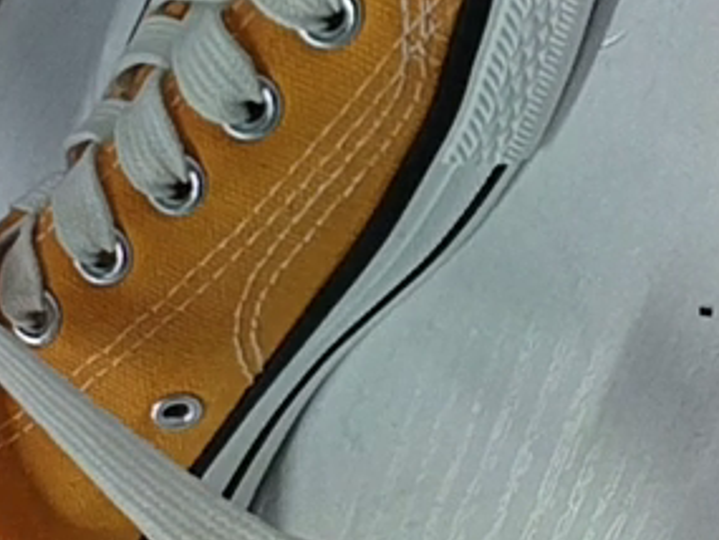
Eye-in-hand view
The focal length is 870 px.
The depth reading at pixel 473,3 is 11 cm.
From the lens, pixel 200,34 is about 12 cm away.
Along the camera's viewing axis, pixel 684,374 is 13 cm out.
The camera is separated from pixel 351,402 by 17 cm.
